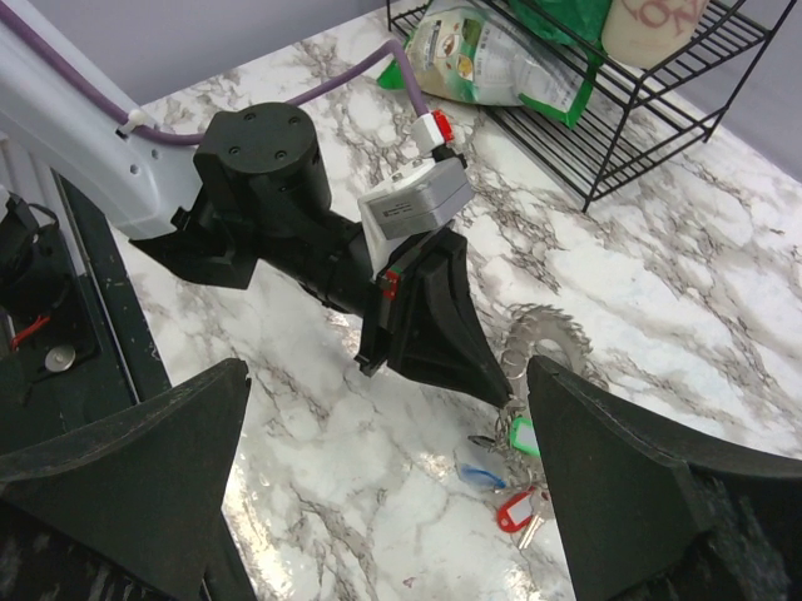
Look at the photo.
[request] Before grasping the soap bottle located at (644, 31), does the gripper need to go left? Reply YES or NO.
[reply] NO
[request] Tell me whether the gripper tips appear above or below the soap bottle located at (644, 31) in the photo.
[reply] below
